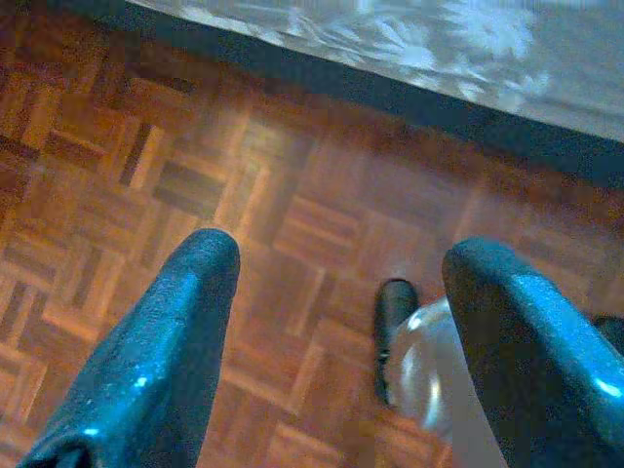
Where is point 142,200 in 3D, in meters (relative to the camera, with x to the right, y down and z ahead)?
(-0.334, -0.064, 0.755)

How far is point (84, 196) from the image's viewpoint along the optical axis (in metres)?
0.776

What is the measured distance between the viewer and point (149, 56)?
752mm

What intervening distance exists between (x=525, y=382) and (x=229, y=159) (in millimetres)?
706

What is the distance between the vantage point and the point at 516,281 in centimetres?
7.4

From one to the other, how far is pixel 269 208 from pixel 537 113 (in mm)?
448

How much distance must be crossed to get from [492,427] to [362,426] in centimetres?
67.6

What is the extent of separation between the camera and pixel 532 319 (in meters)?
0.065

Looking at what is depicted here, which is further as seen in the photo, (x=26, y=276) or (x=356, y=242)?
(x=26, y=276)

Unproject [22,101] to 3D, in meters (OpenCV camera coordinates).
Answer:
(-0.612, -0.275, 0.809)

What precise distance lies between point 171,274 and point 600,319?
73.6cm

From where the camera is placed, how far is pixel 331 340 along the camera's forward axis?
0.692 metres

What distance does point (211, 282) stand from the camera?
0.250 ft

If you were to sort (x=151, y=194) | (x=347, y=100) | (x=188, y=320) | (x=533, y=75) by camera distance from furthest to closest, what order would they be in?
1. (x=151, y=194)
2. (x=347, y=100)
3. (x=533, y=75)
4. (x=188, y=320)

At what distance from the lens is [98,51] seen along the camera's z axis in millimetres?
774

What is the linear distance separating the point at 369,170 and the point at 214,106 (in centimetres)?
31.5

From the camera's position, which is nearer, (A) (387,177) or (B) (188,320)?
(B) (188,320)

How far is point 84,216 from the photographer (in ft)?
2.547

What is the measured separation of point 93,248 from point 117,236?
60 millimetres

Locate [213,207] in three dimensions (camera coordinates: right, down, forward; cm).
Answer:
(-19.1, -4.9, 73.3)

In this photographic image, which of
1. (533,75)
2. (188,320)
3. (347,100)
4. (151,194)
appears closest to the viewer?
(188,320)

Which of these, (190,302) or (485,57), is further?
(485,57)

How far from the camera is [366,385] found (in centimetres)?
68.1
